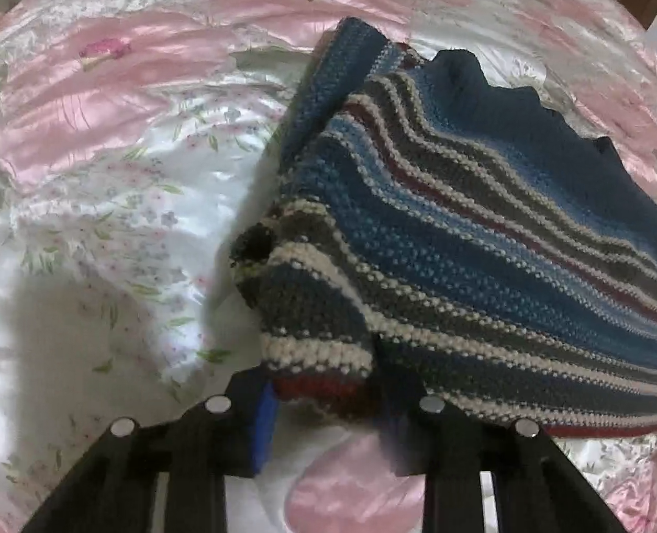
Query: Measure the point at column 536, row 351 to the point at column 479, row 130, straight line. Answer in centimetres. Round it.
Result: 14 centimetres.
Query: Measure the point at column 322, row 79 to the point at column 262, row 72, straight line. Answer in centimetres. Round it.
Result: 4 centimetres.
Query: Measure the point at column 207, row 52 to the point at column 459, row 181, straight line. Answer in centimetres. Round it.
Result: 19 centimetres.
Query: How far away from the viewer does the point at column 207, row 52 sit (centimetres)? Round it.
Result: 18 centimetres.
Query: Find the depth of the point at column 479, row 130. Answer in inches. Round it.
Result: 7 inches.
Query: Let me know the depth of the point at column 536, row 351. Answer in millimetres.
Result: 129 millimetres.
